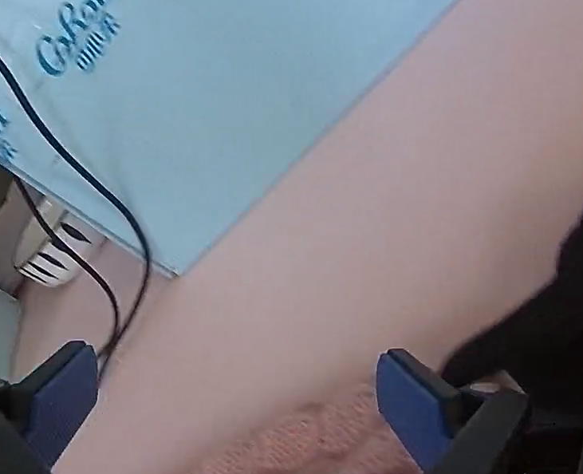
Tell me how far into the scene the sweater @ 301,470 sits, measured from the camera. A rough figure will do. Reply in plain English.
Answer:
Seen from the camera, the sweater @ 301,470 lies at a depth of 20 cm.
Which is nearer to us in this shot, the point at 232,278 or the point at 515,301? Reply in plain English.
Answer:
Looking at the point at 232,278 and the point at 515,301, the camera sits closer to the point at 515,301.
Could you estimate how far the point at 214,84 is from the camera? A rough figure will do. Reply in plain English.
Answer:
The point at 214,84 is at a depth of 30 cm.
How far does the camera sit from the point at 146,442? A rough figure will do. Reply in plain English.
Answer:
Seen from the camera, the point at 146,442 lies at a depth of 29 cm.
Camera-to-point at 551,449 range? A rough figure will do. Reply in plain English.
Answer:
The point at 551,449 appears at a camera distance of 9 cm.
